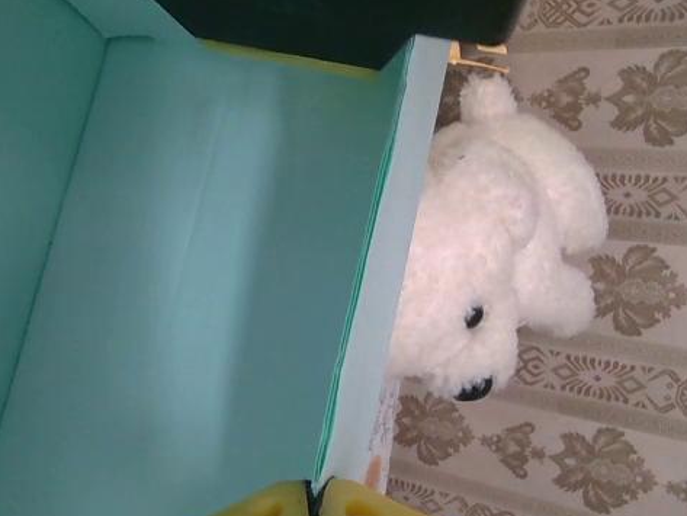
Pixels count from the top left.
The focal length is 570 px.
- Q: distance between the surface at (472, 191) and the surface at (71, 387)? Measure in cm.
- 19.0cm
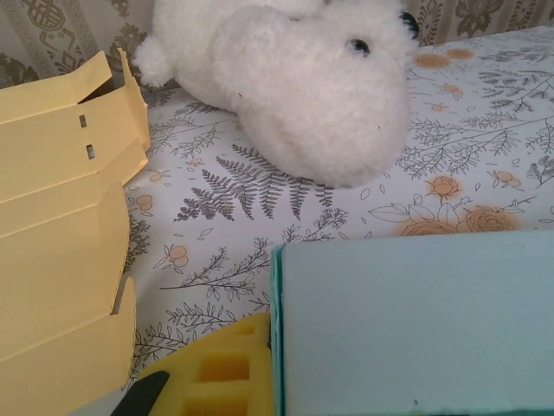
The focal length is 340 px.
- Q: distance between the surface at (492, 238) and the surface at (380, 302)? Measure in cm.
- 3.3cm
